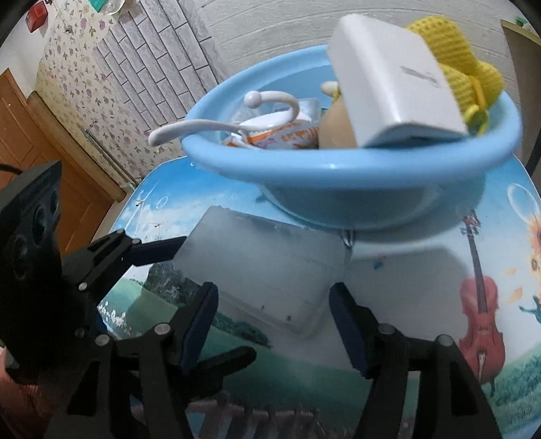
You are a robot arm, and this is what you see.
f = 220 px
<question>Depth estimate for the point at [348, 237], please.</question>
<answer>0.151 meters</answer>
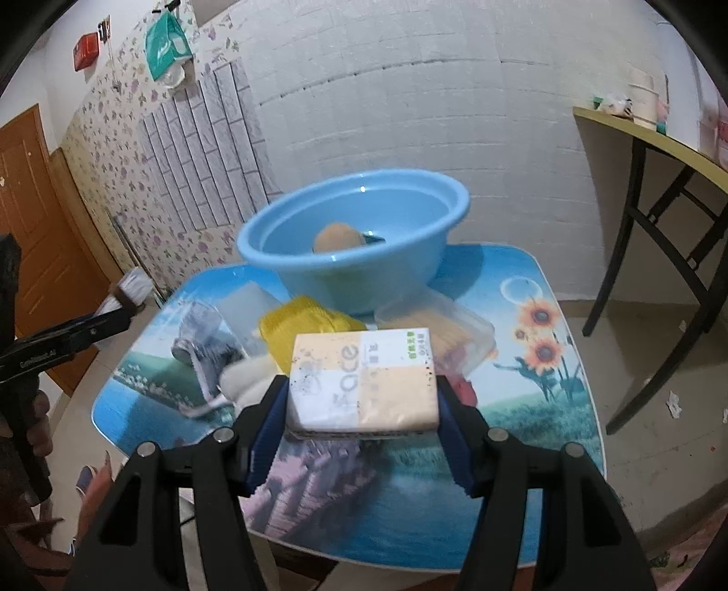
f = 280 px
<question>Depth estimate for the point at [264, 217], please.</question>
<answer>0.330 meters</answer>
